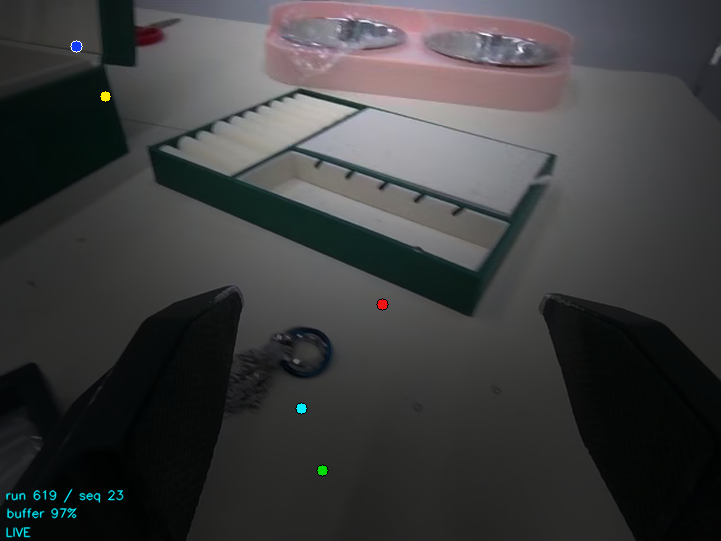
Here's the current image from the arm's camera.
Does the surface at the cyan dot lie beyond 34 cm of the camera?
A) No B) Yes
A) No
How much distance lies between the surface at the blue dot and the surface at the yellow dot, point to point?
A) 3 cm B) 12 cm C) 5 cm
C) 5 cm
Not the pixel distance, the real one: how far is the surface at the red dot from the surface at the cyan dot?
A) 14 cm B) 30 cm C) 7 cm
C) 7 cm
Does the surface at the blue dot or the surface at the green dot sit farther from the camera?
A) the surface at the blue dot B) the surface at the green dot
A) the surface at the blue dot
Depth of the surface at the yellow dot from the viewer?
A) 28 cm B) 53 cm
A) 28 cm
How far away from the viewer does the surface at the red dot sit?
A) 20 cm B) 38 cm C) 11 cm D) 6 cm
A) 20 cm
